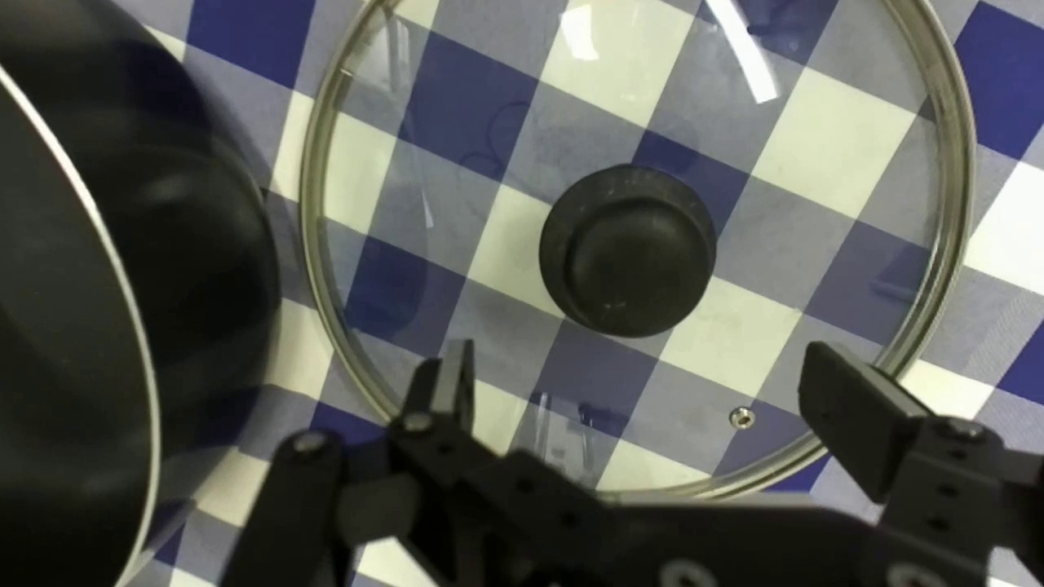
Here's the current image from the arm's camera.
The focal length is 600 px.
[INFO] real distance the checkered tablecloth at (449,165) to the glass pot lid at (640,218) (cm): 8.6
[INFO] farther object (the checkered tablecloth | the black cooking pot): checkered tablecloth
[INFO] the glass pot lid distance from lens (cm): 18.0
